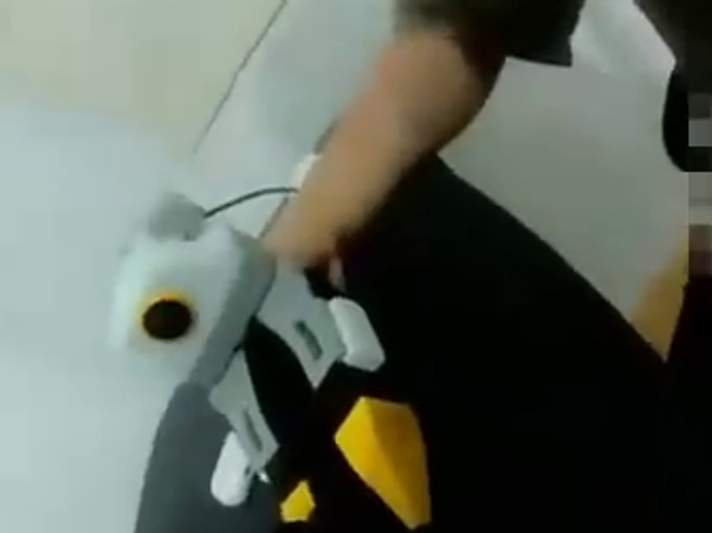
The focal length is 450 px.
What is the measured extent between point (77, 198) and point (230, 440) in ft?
1.632

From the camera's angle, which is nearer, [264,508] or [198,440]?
[264,508]

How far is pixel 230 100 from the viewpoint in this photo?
59.1cm

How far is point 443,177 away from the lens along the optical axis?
0.274 metres

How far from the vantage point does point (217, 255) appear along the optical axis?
19.4cm

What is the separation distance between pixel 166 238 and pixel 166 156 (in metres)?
0.475

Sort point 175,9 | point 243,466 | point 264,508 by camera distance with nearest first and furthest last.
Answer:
point 264,508, point 243,466, point 175,9

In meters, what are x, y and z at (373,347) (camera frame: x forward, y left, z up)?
(0.177, -0.007, -0.032)

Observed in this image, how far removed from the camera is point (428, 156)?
295mm

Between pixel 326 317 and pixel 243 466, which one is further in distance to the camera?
pixel 243 466

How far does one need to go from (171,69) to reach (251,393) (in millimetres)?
535

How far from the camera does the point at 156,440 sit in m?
0.719

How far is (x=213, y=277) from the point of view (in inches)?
7.68

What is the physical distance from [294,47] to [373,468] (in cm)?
58.5

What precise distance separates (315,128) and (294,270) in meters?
0.468

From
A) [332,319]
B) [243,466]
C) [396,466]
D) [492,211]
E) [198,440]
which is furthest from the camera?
[198,440]

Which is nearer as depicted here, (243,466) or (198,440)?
(243,466)

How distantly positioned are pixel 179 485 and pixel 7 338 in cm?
50.0

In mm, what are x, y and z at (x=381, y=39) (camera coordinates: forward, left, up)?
(594, -48, 331)

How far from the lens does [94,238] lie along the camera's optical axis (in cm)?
62.0

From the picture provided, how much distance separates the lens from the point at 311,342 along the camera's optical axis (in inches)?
7.14

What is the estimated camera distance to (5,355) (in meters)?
0.653

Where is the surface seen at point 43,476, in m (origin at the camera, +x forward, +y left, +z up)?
(0.541, 0.504, -0.325)
